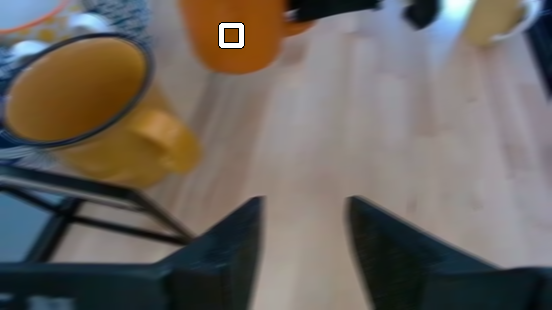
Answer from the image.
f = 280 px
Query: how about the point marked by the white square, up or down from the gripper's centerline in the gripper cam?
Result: Up.
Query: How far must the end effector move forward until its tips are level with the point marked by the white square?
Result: 17.6 cm.
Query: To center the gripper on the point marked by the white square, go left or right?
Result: Left.
